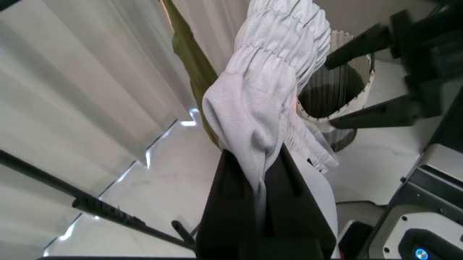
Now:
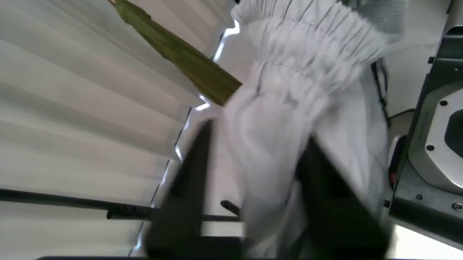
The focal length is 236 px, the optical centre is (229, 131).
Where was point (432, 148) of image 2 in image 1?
[387, 250]
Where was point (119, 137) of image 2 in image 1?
[99, 122]
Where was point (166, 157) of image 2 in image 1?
[134, 156]
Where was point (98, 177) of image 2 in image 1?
[59, 152]
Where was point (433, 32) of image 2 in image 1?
[401, 142]
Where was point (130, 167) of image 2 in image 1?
[95, 154]
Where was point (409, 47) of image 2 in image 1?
[381, 147]
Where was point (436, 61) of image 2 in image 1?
[406, 182]
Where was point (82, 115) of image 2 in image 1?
[74, 87]
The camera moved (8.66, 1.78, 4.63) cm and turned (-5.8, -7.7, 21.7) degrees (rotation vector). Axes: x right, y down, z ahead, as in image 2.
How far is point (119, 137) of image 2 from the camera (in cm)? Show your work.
Match in image 1: (99, 122)
Lens distortion: small
Without the rotation = (99, 122) rotated by (5.8, 7.7, -21.7) degrees = (138, 140)
Shift in x = 138 - 119 = 19 px
Pixels from centre = 138 - 229 = -91 px
Depth = (focal length * move right - pixels from centre * move ahead) / shift = (236 * 8.66 - (-91) * 4.63) / 19 = (2043.76 - (-421.33)) / 19 = 2465.09 / 19 = 129.7 cm
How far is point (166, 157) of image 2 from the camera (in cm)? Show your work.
Match in image 1: (134, 156)
Lens distortion: small
Without the rotation = (134, 156) rotated by (5.8, 7.7, -21.7) degrees = (180, 158)
Shift in x = 180 - 166 = 14 px
Pixels from centre = 180 - 229 = -49 px
Depth = (focal length * move right - pixels from centre * move ahead) / shift = (236 * 8.66 - (-49) * 4.63) / 14 = (2043.76 - (-226.87)) / 14 = 2270.63 / 14 = 162.2 cm
